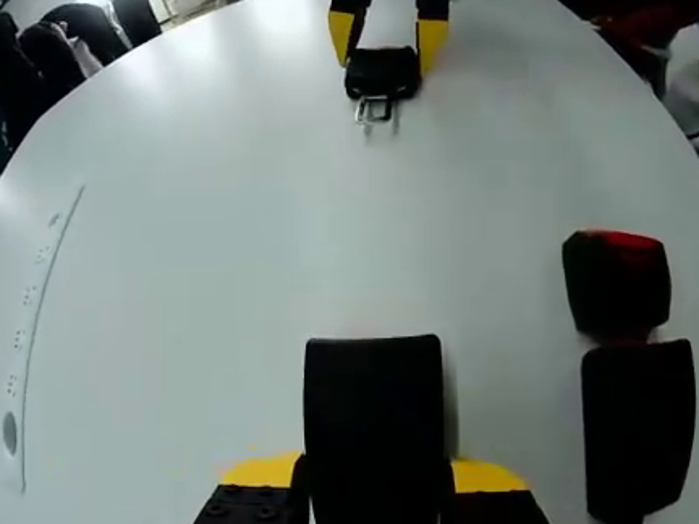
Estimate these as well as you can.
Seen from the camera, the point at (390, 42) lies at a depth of 267 millimetres.
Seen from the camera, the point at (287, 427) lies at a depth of 137 millimetres.
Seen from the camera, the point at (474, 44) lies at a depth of 251 millimetres.
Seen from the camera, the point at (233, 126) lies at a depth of 241 millimetres.
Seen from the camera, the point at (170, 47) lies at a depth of 397 millimetres.
